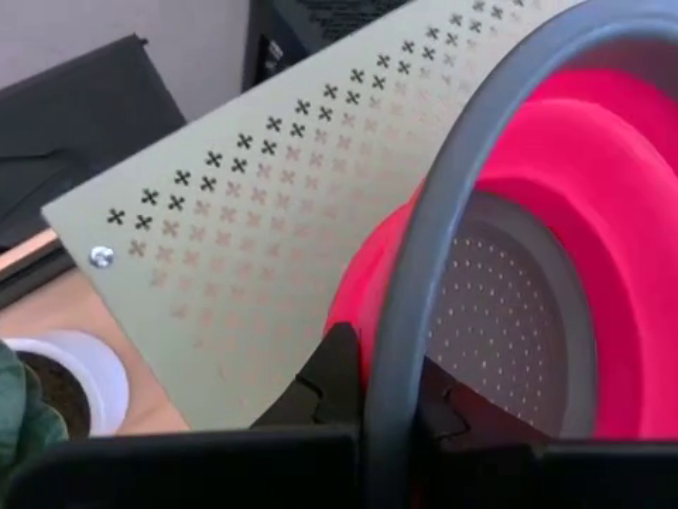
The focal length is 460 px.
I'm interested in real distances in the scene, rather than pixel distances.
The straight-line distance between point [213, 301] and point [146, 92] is 58.7 cm.
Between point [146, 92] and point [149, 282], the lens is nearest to point [149, 282].
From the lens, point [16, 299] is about 29.8 cm away.
